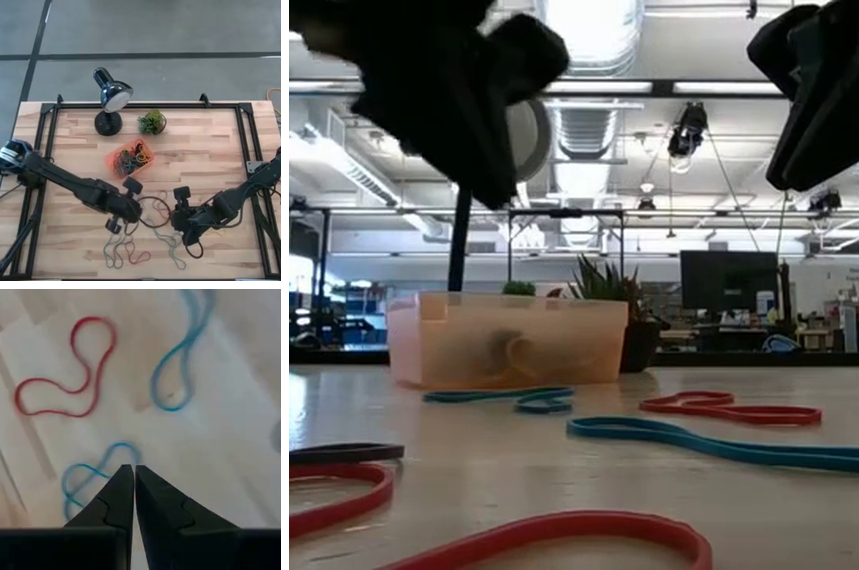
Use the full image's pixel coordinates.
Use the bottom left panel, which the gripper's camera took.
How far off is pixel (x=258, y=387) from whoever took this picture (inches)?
~7.6 in
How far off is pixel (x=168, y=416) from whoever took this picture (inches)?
~8.0 in
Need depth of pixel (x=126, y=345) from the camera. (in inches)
~8.3 in
